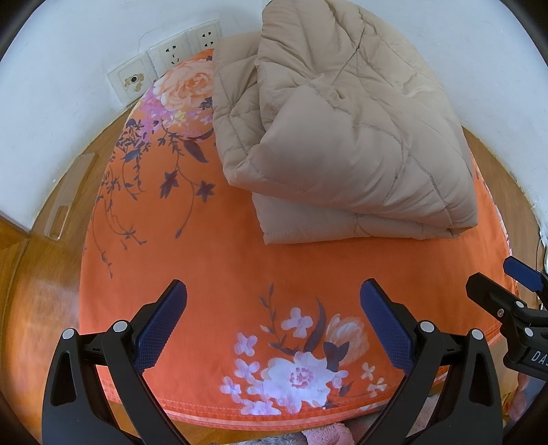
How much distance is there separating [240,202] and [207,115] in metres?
0.15

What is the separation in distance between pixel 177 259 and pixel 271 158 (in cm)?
13.7

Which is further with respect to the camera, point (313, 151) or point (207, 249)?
point (207, 249)

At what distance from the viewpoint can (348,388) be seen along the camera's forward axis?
12.5 centimetres

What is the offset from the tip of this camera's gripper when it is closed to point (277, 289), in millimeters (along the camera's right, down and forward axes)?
(5, 15, 30)

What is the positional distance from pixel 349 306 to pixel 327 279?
29mm

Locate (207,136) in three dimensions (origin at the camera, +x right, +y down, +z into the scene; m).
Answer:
(-0.078, -0.107, 0.231)

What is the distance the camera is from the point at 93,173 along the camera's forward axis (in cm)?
24.9

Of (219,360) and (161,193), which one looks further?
(161,193)

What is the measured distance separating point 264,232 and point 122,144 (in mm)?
264

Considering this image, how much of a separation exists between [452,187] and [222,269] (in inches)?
7.07

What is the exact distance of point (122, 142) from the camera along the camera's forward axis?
240 millimetres

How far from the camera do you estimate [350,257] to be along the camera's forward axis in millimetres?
166

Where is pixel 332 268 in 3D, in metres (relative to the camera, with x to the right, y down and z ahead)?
(0.049, 0.035, 0.164)

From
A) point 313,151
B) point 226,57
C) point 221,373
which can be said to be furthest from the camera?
point 226,57

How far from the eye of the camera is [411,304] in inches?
5.58

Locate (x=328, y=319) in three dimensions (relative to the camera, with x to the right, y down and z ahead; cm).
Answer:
(4.4, 7.3, 14.9)

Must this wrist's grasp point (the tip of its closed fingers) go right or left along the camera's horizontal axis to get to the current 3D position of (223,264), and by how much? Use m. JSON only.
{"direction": "left", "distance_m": 0.040}

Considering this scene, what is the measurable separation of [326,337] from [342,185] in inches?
4.62

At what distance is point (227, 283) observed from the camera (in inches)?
6.47

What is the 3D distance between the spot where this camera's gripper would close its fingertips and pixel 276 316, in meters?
0.04

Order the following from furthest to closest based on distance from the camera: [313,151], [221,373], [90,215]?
1. [90,215]
2. [221,373]
3. [313,151]

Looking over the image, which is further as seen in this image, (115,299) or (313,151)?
(115,299)

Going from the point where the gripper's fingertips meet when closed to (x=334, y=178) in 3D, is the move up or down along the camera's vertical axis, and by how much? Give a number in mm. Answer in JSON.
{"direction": "up", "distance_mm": 56}

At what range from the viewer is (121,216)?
19.5cm

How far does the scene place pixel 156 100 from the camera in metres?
0.26

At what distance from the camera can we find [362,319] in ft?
0.48
